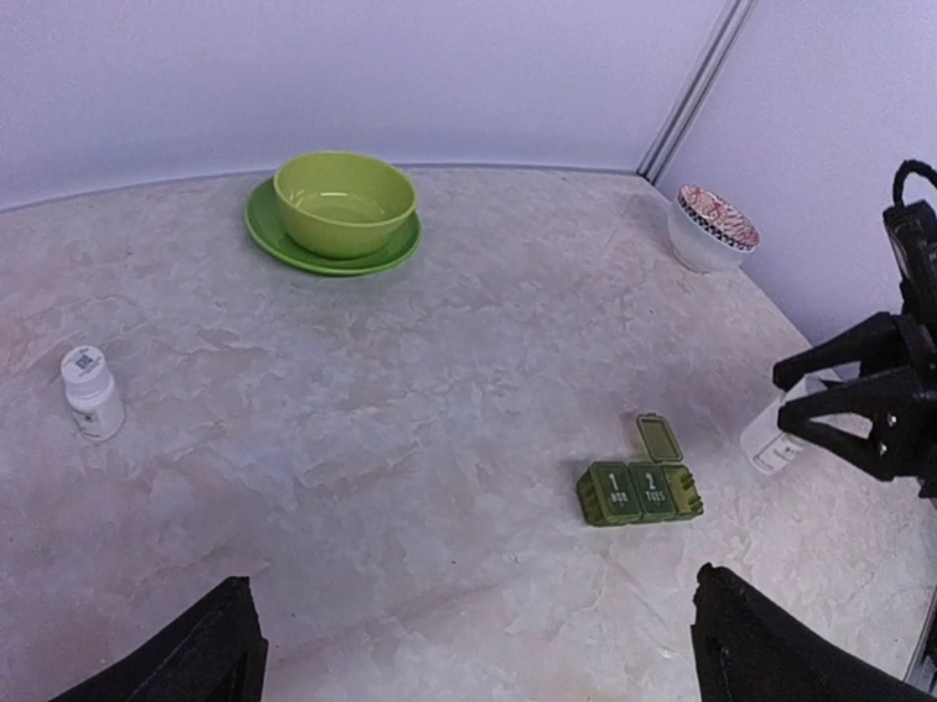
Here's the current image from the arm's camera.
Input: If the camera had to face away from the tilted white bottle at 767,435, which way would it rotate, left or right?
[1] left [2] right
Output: [1] left
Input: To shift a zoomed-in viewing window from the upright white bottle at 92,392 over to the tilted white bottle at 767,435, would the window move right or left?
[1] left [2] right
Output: [2] right
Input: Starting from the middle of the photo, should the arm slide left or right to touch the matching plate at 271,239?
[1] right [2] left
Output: [2] left
